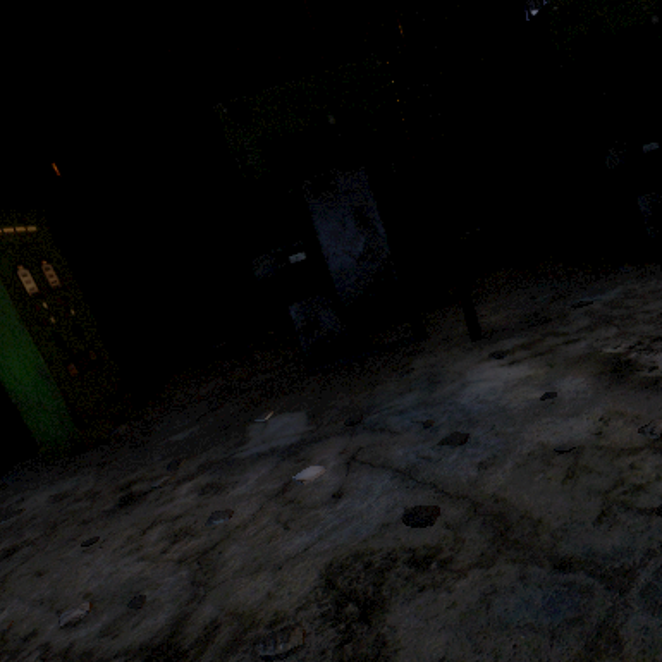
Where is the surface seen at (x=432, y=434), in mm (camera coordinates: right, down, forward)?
(688, 700, 3558)

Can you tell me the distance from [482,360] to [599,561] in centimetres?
275

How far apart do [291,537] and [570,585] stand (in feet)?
5.05

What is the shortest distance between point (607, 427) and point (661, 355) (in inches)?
40.3

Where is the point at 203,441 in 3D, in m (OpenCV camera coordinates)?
(-1.10, 1.01, 5.07)

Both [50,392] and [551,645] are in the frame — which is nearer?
[551,645]

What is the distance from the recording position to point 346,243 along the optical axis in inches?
216

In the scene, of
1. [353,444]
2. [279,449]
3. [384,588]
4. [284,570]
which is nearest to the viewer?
[384,588]

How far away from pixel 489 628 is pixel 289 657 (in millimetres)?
796

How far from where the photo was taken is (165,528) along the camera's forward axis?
361 cm

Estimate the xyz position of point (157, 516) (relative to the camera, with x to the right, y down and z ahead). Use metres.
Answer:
(-1.14, 1.28, 3.84)

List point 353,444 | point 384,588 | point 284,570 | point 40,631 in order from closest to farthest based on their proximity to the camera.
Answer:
point 384,588
point 284,570
point 40,631
point 353,444

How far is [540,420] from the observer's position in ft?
10.5

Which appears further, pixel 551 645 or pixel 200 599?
pixel 200 599

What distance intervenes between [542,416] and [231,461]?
2394mm

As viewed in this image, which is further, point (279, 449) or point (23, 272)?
point (23, 272)

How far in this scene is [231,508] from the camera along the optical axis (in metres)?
3.56

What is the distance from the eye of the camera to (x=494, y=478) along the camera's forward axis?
2772 millimetres

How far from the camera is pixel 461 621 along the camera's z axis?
1930mm

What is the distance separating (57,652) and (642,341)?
404cm

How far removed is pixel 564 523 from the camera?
223cm

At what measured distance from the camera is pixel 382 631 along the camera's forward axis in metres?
2.04

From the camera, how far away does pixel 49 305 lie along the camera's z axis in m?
6.31
